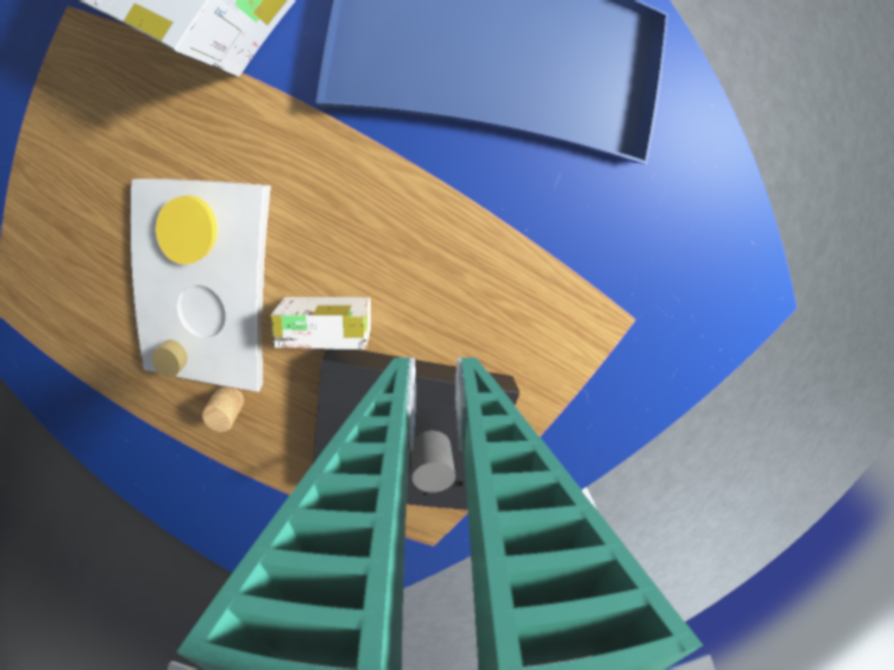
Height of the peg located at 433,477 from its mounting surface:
4cm
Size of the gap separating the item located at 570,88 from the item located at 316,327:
13cm
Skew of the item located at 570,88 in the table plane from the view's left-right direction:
9 degrees
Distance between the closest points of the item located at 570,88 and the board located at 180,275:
7cm
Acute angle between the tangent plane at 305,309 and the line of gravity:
1 degree
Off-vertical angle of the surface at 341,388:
90 degrees
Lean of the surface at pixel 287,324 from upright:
89 degrees
